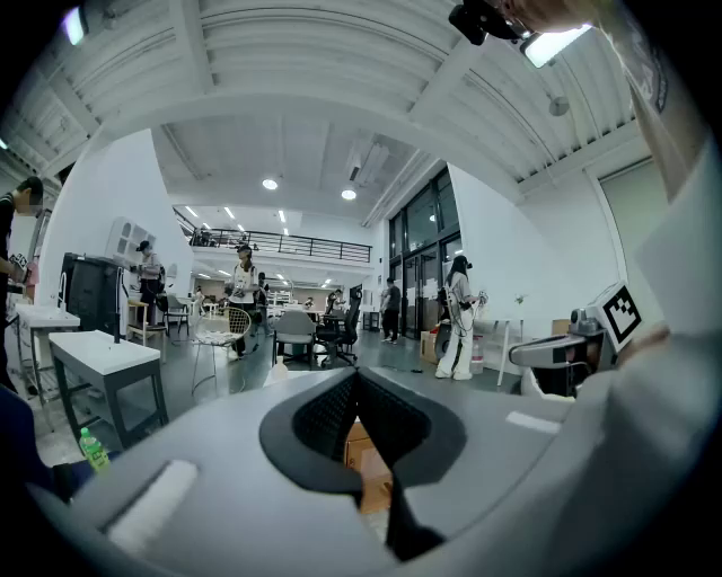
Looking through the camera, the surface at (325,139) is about 4.05 meters away.
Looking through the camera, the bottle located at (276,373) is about 0.68 meters away.
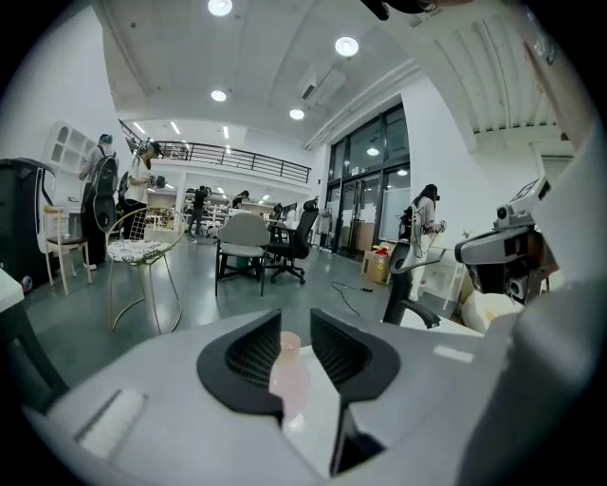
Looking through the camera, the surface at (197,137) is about 5.04 meters away.
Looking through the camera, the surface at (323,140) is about 5.24 meters away.
